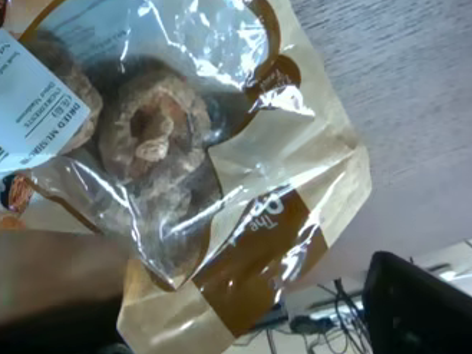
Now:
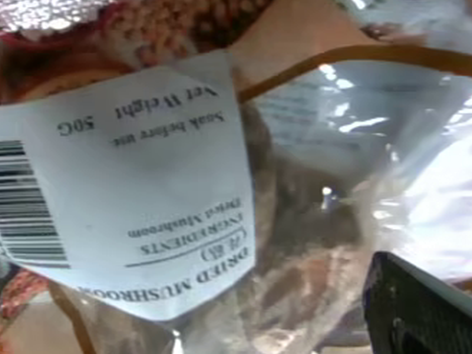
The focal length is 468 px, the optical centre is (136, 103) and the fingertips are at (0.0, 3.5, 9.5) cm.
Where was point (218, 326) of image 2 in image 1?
[110, 155]
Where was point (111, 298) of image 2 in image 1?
[32, 158]
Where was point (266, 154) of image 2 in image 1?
[61, 58]
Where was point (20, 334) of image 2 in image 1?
[30, 216]
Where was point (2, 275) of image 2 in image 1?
[3, 190]
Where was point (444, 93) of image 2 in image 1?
out of view
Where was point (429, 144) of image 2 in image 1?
[143, 11]
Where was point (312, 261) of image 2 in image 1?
[146, 101]
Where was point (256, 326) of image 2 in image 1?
[131, 146]
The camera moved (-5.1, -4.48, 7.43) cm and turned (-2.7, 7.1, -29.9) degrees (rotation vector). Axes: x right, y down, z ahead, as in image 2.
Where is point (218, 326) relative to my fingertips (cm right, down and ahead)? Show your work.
In image 1: (110, 155)
Lens distortion: small
Corrected for the turn = (110, 155) rotated by (2.7, -7.1, 29.9) degrees = (37, 99)
Parallax in y = 99 - 326 = -227 px
Pixels from centre = 99 - 103 = -4 px
Depth = (focal length * move down - pixels from centre * move ahead) / parallax = (468 * (-4.48) - (-4) * 7.43) / (-227) = (-2096.64 - (-29.72)) / (-227) = -2066.92 / (-227) = 9.1 cm
Right of the camera = (x - centre x) * depth / focal length = (218 - 136) * 9.1 / 468 = 1.6 cm
Down from the camera = (y - centre y) * depth / focal length = (326 - 103) * 9.1 / 468 = 4.3 cm
Offset = (right, down, depth) - fingertips = (1.6, 4.3, 9.1) - (0.0, 3.5, 9.5) = (1.6, 0.8, -0.4) cm
Between the fingers? yes
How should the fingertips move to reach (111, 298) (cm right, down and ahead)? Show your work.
In image 1: (32, 158)
Lens distortion: small
Corrected for the turn = (32, 158) rotated by (2.7, -7.1, 29.9) degrees = (-37, 62)
Parallax in y = 62 - 298 = -236 px
Pixels from centre = 62 - 103 = -41 px
Depth = (focal length * move down - pixels from centre * move ahead) / parallax = (468 * (-4.48) - (-41) * 7.43) / (-236) = (-2096.64 - (-304.63)) / (-236) = -1792.01 / (-236) = 7.6 cm
Right of the camera = (x - centre x) * depth / focal length = (111 - 136) * 7.6 / 468 = -0.4 cm
Down from the camera = (y - centre y) * depth / focal length = (298 - 103) * 7.6 / 468 = 3.2 cm
Offset = (right, down, depth) - fingertips = (-0.4, 3.2, 7.6) - (0.0, 3.5, 9.5) = (-0.4, -0.3, -1.9) cm
Between the fingers? maybe
